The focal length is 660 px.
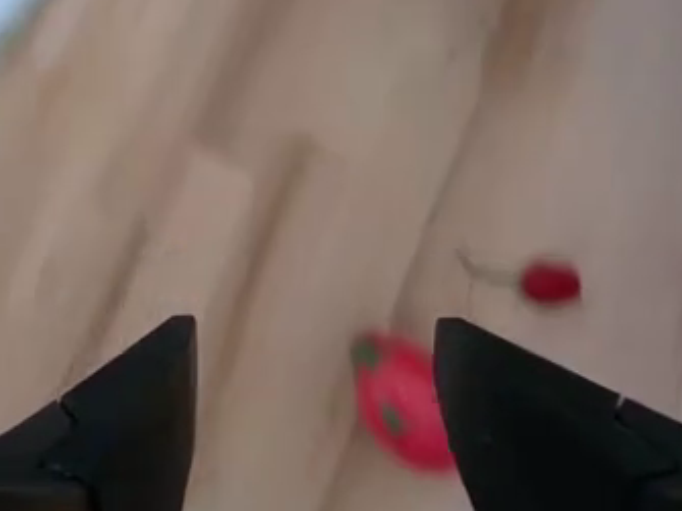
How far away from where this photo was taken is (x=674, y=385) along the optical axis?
33.5 cm

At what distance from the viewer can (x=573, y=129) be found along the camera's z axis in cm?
35.4

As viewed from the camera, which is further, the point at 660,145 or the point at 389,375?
the point at 660,145

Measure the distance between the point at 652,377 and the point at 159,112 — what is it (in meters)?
0.286

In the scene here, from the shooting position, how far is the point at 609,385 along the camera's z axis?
0.335 m

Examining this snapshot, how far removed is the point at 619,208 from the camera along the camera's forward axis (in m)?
0.348

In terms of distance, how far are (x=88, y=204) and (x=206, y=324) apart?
9.6 centimetres

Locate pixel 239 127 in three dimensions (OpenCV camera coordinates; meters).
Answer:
(-0.057, -0.071, 0.359)

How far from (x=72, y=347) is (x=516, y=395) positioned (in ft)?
1.016

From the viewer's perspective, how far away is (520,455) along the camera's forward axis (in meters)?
0.084

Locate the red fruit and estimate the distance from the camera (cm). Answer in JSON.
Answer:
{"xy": [408, 406], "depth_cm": 29.5}

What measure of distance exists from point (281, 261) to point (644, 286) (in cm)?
17.9

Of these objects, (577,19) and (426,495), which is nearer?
(426,495)

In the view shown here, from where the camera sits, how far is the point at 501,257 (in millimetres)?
345

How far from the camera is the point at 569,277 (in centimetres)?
33.7

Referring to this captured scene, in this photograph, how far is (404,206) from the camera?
35.0cm

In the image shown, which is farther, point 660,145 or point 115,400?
point 660,145

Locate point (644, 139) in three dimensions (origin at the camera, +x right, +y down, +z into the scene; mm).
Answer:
(152, -59, 353)
